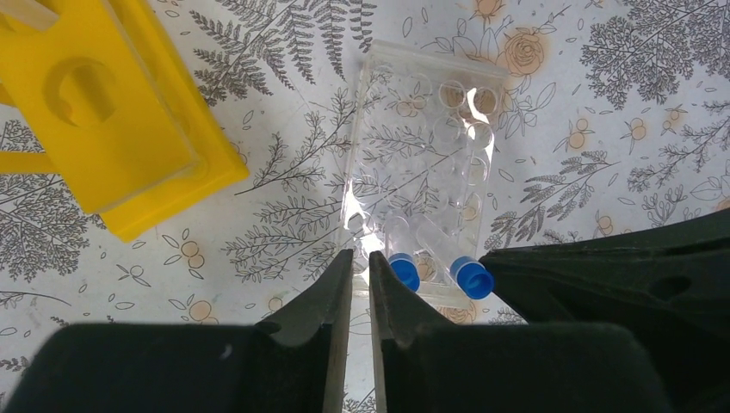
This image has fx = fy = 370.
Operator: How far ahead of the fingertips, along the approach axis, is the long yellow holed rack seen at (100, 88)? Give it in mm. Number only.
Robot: 86
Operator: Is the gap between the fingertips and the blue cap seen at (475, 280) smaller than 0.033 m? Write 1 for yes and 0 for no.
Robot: 0
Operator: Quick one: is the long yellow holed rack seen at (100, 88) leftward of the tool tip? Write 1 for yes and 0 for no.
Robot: 1
